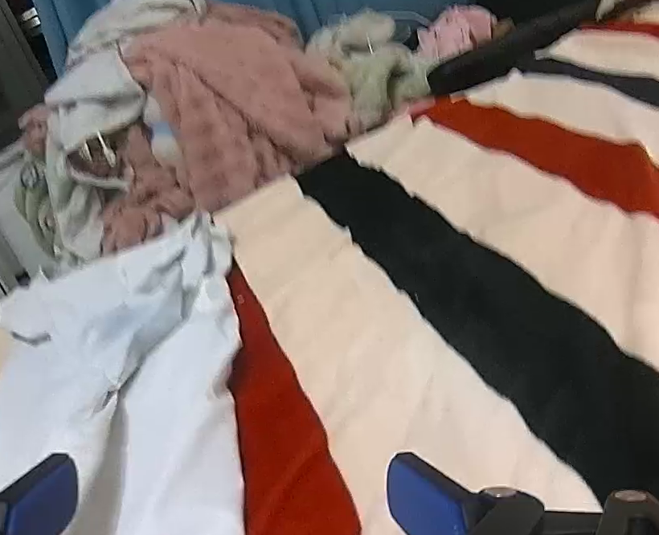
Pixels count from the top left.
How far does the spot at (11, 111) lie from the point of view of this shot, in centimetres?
167
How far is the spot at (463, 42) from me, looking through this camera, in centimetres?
150
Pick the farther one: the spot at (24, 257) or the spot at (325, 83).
spot at (24, 257)
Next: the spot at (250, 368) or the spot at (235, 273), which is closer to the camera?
spot at (250, 368)
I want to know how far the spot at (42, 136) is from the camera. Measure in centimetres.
131
